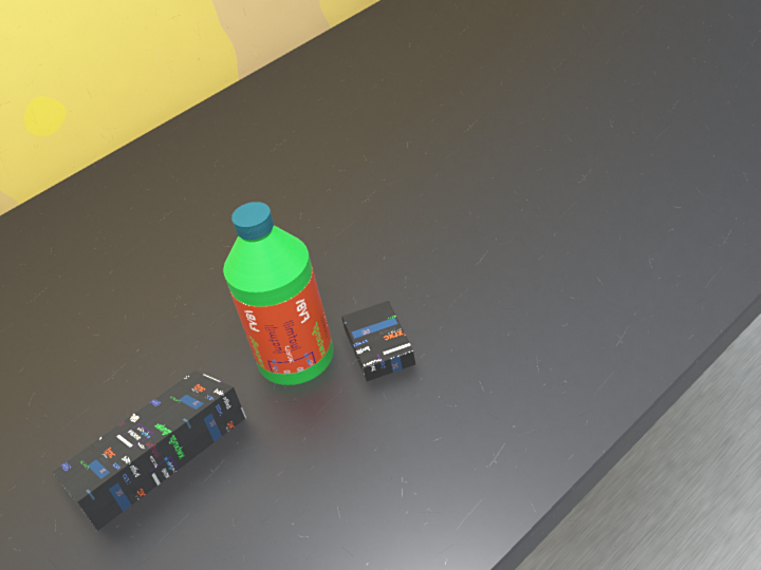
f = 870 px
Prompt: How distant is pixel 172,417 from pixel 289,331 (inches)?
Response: 4.6 inches.

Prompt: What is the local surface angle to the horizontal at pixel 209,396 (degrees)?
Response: 27°.

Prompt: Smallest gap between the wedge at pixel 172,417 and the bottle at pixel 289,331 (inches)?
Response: 1.5 inches.

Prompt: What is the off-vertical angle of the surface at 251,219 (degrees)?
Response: 90°.

